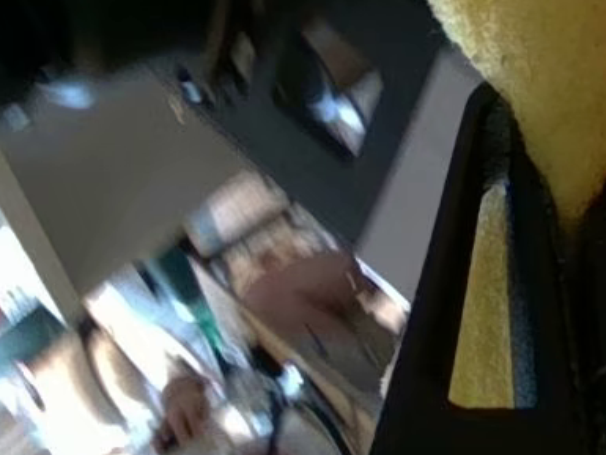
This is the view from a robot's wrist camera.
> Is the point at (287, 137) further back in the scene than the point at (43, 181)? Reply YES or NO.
NO
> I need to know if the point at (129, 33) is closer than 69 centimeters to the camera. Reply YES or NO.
YES
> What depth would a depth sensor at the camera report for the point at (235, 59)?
~48.9 centimeters
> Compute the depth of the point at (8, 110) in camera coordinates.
~40.6 centimeters
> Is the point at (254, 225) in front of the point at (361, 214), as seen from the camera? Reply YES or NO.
NO
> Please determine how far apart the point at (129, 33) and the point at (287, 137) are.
~9.4 centimeters
